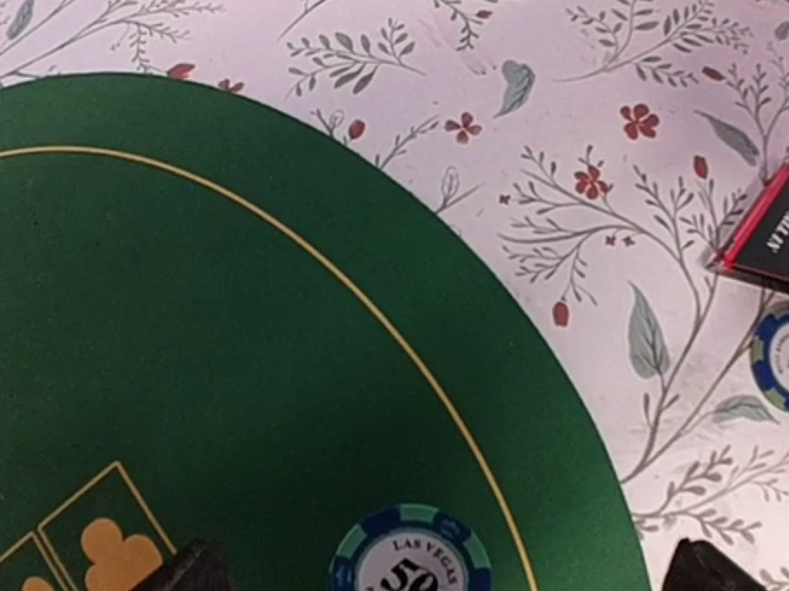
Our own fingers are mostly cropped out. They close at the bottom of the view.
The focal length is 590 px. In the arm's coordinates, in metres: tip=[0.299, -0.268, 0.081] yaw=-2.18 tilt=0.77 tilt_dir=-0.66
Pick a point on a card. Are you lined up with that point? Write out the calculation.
Card: at (102, 538)
Going straight down, the gripper lands at: (441, 546)
Error right in the picture ≈ -0.109 m
Error up in the picture ≈ -0.010 m
Picture right, in the arm's axes = (cos(yaw), sin(yaw)) = (cos(-2.18), sin(-2.18)) = (-0.572, -0.820)
Picture up, in the arm's axes = (-sin(yaw), cos(yaw)) = (0.820, -0.572)
Move = error right × picture right + error up × picture up = -0.109 × (-0.572, -0.820) + (-0.010) × (0.820, -0.572) = (0.054, 0.095) m
Goal = tip + move = (0.299, -0.268) + (0.054, 0.095) = (0.353, -0.173) m
Distance to move = √(0.054² + 0.095²) = 0.109 m
Lined up (within 0.02 m)? 0.109 ≥ 0.02, so no
